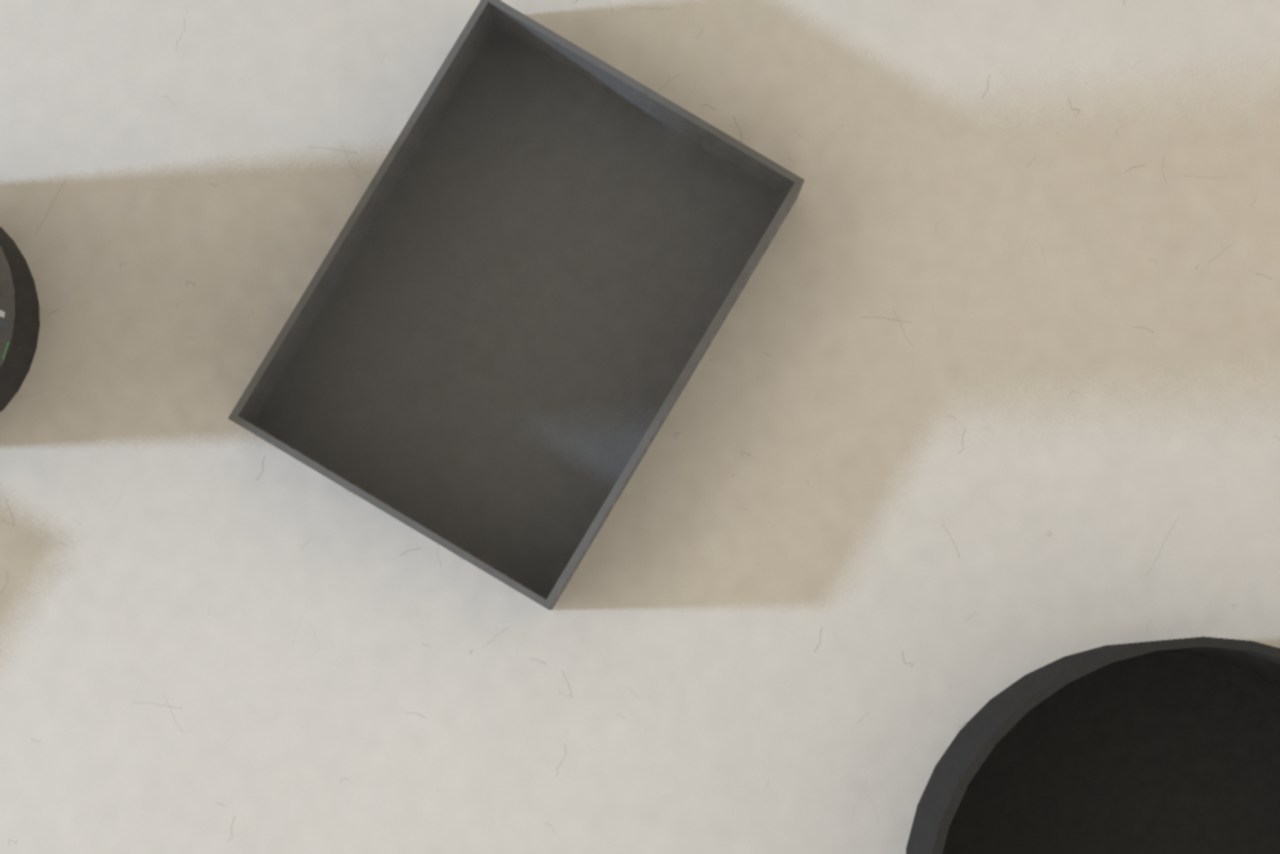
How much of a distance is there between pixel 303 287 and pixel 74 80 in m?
0.105

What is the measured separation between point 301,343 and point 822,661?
204 millimetres

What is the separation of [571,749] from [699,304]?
154mm

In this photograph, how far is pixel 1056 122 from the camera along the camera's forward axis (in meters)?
0.991

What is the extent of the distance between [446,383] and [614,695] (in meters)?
0.118

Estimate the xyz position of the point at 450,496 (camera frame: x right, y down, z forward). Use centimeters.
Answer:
(-6.3, 2.3, 98.0)

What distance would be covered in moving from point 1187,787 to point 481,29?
1.124ft

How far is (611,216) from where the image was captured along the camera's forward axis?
3.235 ft

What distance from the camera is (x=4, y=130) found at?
38.99 inches

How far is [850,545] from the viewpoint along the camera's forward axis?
3.223ft

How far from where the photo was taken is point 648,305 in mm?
984

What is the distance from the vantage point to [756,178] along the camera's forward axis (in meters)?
0.983

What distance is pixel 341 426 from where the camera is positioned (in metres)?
0.981

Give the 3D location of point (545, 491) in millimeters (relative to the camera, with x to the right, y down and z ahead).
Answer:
(-32, 22, 980)

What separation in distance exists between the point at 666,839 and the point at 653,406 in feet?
0.472

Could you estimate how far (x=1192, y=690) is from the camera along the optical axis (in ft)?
3.201

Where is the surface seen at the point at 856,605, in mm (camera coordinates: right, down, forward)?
(72, 60, 981)

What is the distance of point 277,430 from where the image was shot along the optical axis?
981mm
